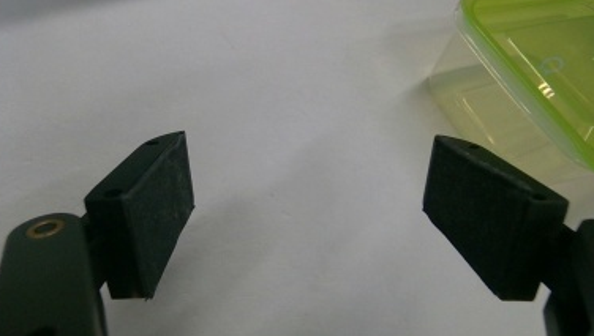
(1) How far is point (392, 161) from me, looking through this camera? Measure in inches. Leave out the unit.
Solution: 6.8
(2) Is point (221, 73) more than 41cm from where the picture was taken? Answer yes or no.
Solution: no
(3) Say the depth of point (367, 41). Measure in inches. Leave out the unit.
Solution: 8.4
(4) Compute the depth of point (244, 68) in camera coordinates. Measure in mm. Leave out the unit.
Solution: 172
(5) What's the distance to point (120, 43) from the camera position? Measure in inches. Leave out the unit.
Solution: 6.2
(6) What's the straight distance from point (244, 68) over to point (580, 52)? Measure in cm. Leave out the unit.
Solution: 18.1
